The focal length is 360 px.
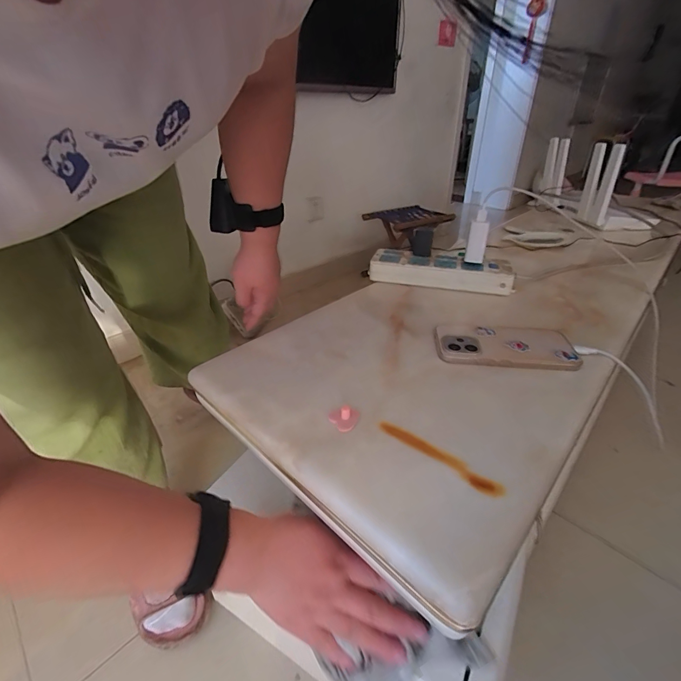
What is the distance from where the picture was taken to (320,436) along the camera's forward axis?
331 millimetres

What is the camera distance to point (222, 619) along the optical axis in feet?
1.884

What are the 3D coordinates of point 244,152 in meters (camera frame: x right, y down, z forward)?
(-0.112, -0.218, 0.421)

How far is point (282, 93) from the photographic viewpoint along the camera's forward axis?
38.0cm

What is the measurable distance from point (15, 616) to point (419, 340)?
2.607 ft

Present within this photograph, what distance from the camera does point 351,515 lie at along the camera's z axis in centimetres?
27.2

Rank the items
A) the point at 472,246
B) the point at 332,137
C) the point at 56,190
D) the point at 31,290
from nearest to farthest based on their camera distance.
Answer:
the point at 56,190 < the point at 31,290 < the point at 472,246 < the point at 332,137

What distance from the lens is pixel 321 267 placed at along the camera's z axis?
1.940m

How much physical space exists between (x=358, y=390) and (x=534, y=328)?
0.277m

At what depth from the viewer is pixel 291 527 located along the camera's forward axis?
12.88 inches

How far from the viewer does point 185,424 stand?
1.003 m

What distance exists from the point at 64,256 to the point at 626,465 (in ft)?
3.677

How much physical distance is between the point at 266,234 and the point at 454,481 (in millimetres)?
375

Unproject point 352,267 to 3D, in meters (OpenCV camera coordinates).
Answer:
(0.065, -0.391, 1.953)

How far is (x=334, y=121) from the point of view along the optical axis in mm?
1715

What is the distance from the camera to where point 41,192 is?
0.641 feet

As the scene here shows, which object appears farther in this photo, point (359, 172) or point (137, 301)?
point (359, 172)

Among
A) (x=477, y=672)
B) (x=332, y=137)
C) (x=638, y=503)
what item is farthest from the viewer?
(x=332, y=137)

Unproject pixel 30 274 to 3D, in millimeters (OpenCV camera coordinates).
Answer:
(-316, -67, 370)

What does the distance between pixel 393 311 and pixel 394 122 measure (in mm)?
1638

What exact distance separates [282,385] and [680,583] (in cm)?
76.2

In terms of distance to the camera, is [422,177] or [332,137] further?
[422,177]

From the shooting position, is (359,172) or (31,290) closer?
(31,290)
